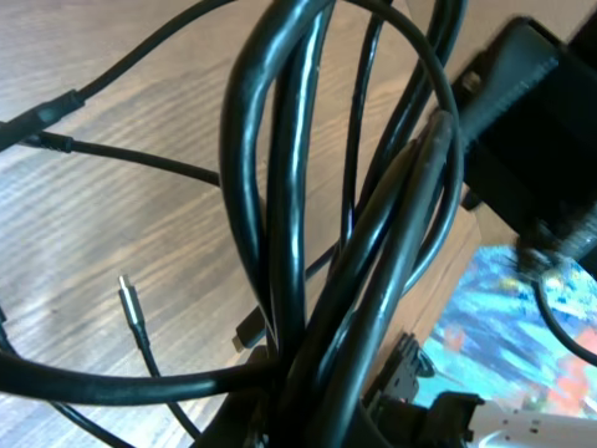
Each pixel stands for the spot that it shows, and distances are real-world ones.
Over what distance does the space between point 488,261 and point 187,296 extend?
0.831 metres

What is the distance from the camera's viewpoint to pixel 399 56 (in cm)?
75.2

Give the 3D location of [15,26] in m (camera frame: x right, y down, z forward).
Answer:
(-0.225, -0.157, 0.320)

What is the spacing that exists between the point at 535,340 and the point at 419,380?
51.1 centimetres

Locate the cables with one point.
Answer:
(274, 213)

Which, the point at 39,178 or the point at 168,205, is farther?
the point at 168,205

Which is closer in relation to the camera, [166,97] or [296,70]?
[296,70]

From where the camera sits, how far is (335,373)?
0.239 feet

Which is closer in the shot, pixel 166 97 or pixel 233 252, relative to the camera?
pixel 166 97

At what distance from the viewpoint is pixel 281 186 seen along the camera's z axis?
0.251 ft

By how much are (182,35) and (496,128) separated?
361 millimetres

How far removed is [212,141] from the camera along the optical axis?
44.1 centimetres

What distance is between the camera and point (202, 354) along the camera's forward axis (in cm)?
40.8

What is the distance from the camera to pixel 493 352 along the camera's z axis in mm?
1112

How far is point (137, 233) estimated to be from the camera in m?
0.374

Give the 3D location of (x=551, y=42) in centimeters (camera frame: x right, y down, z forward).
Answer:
(10.2, -7.3, 16.0)

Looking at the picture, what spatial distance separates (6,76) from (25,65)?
18 millimetres

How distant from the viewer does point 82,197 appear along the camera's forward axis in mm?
343
